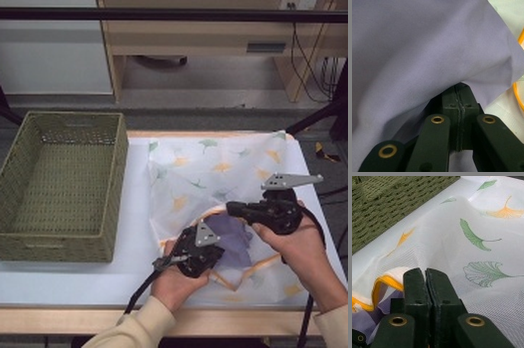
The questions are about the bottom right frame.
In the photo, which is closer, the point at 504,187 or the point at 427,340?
the point at 427,340

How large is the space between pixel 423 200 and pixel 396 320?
377mm

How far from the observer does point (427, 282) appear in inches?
4.18

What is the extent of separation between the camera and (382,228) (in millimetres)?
378

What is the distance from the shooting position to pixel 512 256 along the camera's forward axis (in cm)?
32.0

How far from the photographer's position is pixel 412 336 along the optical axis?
0.06 m

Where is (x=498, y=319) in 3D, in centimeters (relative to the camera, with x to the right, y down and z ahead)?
(6.7, 6.5, 25.2)

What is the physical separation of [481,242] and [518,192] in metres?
0.14

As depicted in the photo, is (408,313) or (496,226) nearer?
(408,313)

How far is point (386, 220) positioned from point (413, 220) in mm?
51

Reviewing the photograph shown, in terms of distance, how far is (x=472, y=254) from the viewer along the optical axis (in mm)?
328

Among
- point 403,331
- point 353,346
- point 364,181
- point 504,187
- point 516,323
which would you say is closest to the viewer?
point 403,331

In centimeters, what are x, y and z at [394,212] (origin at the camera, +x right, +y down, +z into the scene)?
(-7.9, -8.9, 38.4)

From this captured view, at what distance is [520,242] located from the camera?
0.34 meters

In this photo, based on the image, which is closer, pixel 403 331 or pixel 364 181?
pixel 403 331

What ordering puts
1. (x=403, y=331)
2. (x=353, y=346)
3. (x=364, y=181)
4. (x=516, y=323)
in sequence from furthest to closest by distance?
(x=364, y=181), (x=516, y=323), (x=353, y=346), (x=403, y=331)

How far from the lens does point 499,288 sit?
284 millimetres

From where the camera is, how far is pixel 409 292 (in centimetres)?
8.8

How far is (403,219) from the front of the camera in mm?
406

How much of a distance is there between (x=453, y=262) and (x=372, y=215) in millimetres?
157

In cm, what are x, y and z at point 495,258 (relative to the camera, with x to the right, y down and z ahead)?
(7.9, -0.4, 31.9)

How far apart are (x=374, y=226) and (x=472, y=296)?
20.5 centimetres

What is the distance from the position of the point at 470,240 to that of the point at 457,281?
0.08m
